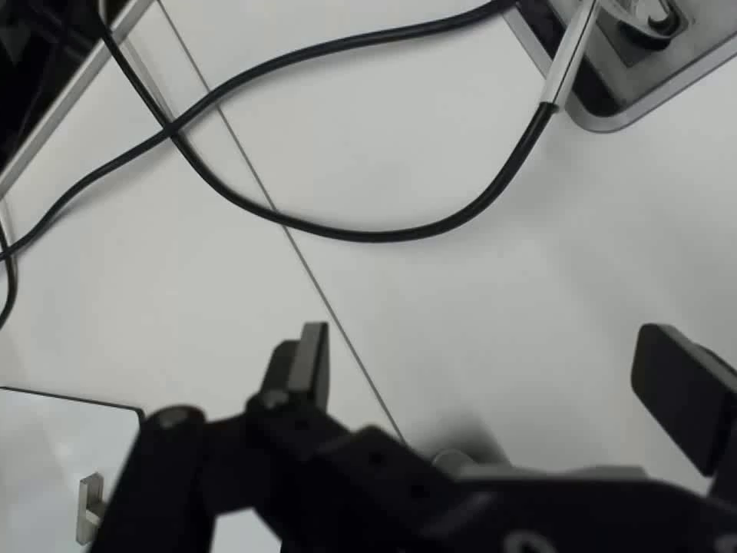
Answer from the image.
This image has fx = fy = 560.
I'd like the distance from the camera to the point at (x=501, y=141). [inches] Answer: 11.7 in.
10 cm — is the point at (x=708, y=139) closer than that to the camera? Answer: No.
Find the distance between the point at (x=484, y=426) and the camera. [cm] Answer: 31.8 cm.
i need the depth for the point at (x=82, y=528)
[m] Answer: 0.482 m.
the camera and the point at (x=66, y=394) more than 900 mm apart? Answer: No.
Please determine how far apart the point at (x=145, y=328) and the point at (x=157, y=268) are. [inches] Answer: 2.0 in.
